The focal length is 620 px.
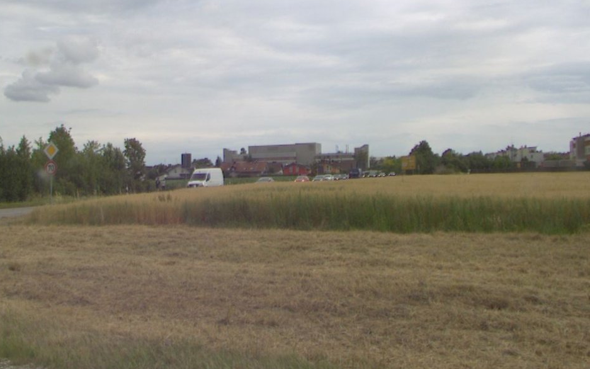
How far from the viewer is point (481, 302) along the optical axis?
8434 mm

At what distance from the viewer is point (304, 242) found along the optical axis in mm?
14688

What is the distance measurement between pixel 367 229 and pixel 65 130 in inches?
1920

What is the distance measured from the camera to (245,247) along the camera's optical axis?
1432 centimetres

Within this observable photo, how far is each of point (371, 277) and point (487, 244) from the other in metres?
4.95

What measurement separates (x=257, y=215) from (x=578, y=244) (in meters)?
8.78

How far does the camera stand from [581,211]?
57.6 feet

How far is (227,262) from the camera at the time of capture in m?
12.0

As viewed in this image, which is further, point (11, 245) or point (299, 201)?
point (299, 201)

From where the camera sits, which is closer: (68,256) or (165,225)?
(68,256)

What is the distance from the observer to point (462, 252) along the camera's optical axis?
13080 millimetres

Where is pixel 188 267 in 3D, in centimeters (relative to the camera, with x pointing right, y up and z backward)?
(-198, -149, -1134)

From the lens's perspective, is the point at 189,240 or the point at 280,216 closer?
the point at 189,240

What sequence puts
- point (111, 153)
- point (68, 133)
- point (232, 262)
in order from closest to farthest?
point (232, 262) → point (68, 133) → point (111, 153)

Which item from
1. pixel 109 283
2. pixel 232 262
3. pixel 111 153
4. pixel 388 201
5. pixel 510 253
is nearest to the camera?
pixel 109 283

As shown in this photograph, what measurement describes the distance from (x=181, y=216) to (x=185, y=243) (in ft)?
16.8

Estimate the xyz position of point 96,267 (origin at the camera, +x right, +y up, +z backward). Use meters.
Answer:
(-3.52, -1.43, -10.58)

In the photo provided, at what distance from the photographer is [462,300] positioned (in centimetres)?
846

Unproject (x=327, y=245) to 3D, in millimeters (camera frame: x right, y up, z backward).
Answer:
(685, -1313, -14282)

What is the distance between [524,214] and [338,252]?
7081 millimetres

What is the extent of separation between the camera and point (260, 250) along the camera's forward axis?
1355 centimetres

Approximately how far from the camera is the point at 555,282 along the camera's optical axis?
9912mm

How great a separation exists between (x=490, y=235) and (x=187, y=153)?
5553 cm
